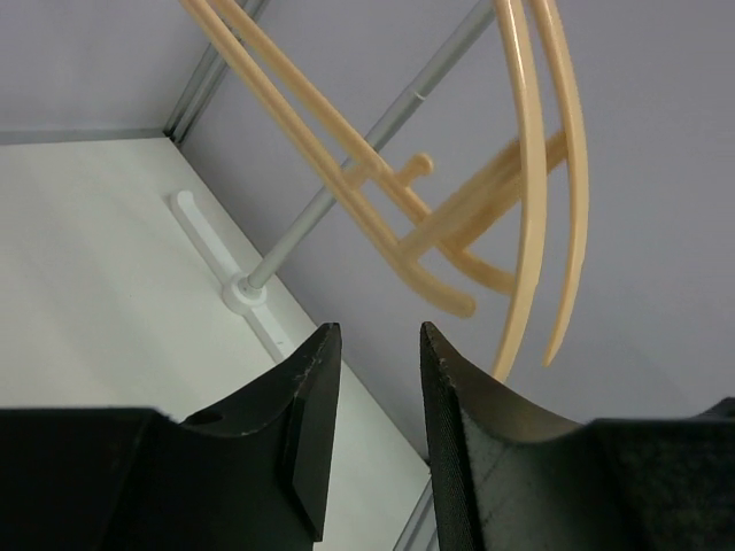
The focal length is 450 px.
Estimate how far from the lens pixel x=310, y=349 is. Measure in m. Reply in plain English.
Pixel x=310, y=349 lies at roughly 0.116 m from the camera.

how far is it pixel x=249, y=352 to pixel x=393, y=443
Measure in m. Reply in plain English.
The vector from pixel x=249, y=352 to pixel x=393, y=443 has a length of 0.262 m.

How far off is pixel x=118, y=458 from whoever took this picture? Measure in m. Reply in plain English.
From the viewpoint of this photo, pixel x=118, y=458 is 0.033 m away.

